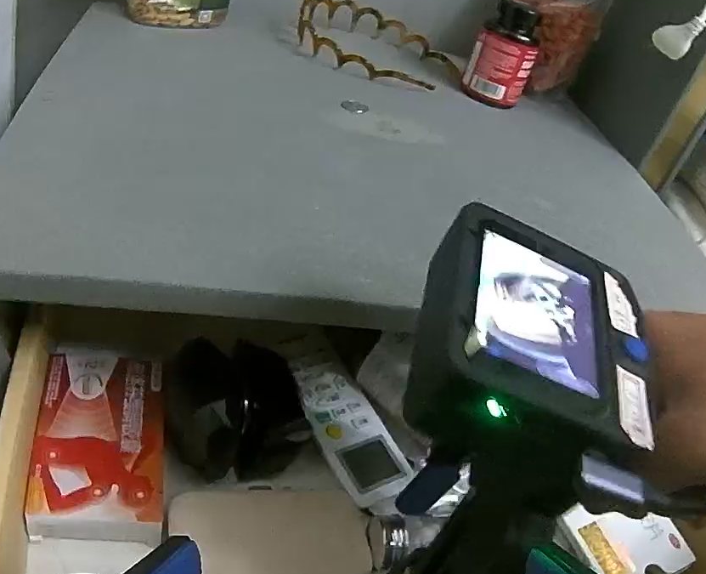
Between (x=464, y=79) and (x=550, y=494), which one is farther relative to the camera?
(x=464, y=79)

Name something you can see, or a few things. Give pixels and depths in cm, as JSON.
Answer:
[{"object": "brown headband", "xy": [373, 71], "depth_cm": 48.0}, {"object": "beige case", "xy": [273, 542], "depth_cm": 31.0}, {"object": "red box", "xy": [94, 440], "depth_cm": 30.1}, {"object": "white remote", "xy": [358, 432], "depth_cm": 36.6}, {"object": "red supplement bottle", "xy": [502, 53], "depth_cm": 48.7}]

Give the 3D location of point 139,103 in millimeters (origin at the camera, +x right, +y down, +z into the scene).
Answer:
(-129, -116, 365)

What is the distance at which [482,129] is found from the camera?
46.8 centimetres

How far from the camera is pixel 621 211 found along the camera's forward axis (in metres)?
0.43

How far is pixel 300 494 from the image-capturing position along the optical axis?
33.5 centimetres

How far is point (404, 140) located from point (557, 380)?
265mm

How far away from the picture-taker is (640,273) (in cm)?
37.0

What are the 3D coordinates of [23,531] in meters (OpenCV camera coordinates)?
(-0.160, 0.110, 0.259)

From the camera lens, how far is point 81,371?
0.33 metres

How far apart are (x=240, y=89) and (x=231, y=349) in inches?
6.97

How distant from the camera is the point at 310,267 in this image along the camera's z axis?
28.0 cm

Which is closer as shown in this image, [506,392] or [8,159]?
[506,392]

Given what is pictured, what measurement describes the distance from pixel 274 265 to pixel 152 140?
120 millimetres

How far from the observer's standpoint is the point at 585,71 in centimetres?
60.0

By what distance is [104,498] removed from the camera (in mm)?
279

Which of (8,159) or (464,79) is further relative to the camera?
(464,79)
